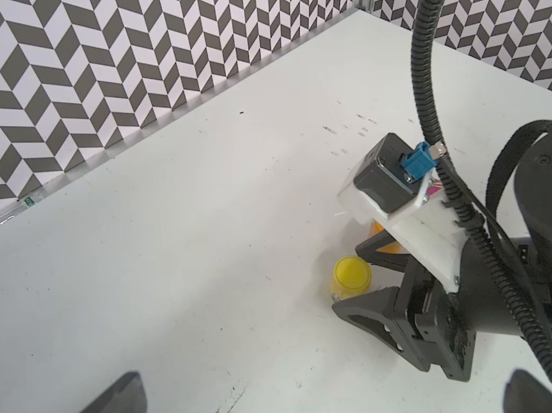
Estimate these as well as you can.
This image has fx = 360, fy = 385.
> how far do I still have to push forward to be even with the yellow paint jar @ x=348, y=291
178mm.
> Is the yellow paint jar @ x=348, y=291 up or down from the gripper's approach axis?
Down.
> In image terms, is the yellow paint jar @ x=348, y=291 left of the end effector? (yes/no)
No.
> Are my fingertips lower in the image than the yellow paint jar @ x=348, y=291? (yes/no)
Yes.
